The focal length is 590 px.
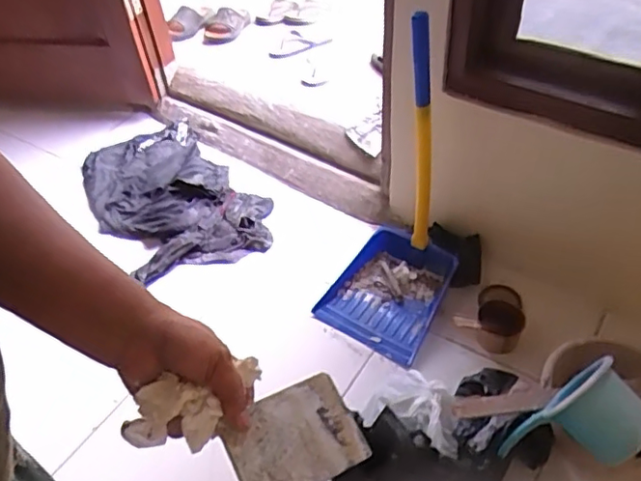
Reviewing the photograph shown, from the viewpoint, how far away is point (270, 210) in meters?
1.537

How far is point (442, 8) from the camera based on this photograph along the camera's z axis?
0.986 metres

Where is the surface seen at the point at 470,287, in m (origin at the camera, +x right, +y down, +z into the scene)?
(0.339, 0.106, 1.328)

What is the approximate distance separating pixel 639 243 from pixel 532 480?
52.4 centimetres

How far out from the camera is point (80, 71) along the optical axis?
5.924ft

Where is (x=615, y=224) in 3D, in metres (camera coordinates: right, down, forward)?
(0.615, -0.033, 1.226)

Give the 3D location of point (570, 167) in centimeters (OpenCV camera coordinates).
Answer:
(51.6, -15.1, 121.6)

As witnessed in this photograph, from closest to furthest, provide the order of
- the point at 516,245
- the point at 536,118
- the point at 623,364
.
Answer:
the point at 623,364, the point at 536,118, the point at 516,245

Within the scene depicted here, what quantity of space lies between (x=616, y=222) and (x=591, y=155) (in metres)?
0.175

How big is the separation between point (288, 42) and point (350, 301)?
90.5 centimetres

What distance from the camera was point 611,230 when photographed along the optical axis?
124.1cm

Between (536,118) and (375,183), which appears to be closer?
(536,118)

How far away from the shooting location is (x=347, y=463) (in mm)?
465

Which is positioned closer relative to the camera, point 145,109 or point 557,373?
point 557,373

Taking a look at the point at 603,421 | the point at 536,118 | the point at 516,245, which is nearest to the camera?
the point at 603,421

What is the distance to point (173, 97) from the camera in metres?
1.760

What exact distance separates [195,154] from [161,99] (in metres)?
0.224

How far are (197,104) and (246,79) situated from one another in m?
0.172

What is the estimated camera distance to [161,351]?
43.7 cm

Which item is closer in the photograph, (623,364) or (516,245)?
(623,364)

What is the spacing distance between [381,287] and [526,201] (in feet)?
1.323

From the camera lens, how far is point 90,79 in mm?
1813

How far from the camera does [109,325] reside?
432mm
